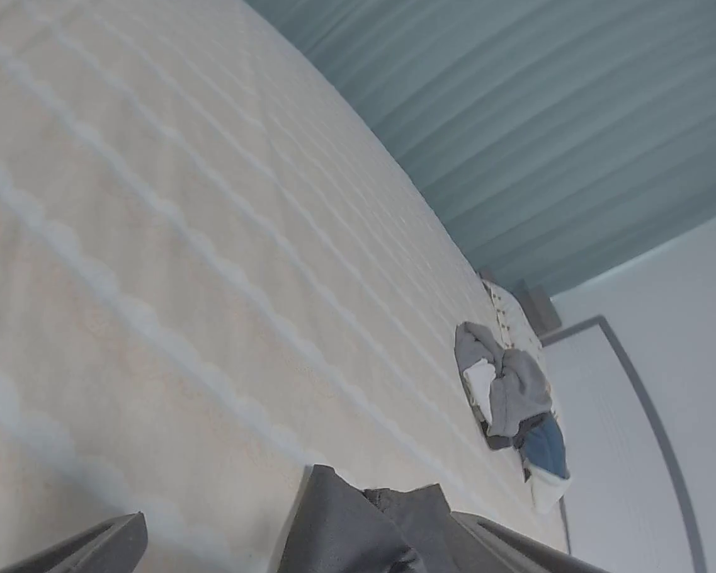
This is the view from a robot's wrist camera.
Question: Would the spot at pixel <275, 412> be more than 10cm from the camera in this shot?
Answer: yes

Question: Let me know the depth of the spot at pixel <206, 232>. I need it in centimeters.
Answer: 21.4cm

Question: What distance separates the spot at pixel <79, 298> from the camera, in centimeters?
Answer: 12.0cm

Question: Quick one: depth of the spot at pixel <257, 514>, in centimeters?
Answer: 13.4cm

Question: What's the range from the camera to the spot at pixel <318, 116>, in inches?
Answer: 25.6in

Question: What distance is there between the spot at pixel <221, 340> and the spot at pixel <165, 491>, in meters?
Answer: 0.092m

